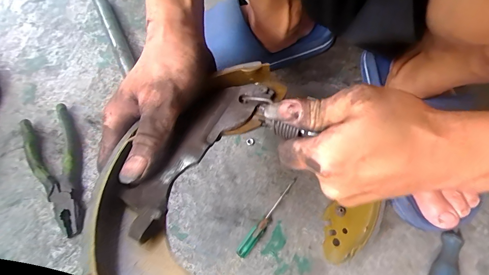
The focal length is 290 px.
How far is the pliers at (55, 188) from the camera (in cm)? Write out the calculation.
Edge pixels: (26, 118), (68, 237)
Physical size across the view ~ 17.6 cm
Size in pixels = sqrt((68 - 26)**2 + (237 - 118)**2) = 126 px
Distance = focal length * physical size / size in pixels = 290 * 17.6 / 126 = 40.5 cm
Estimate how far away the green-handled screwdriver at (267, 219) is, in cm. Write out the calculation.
Edge pixels: (296, 177), (239, 256)
Physical size across the view ~ 12.3 cm
Size in pixels = sqrt((296 - 239)**2 + (256 - 177)**2) = 97 px
Distance = focal length * physical size / size in pixels = 290 * 12.3 / 97 = 36.8 cm
